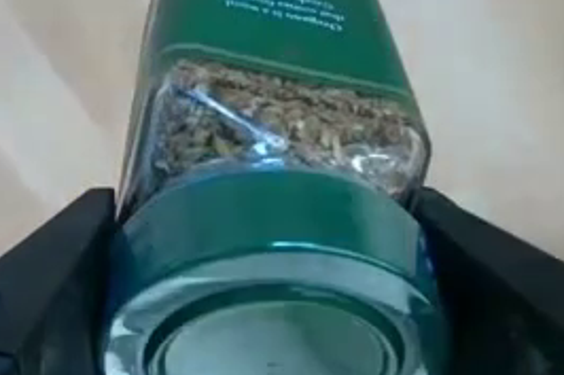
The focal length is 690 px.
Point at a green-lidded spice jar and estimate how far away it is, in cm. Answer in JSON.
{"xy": [274, 344], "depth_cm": 8.2}
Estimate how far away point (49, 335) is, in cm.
6.6
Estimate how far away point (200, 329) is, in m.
0.080
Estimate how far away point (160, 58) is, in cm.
9.7
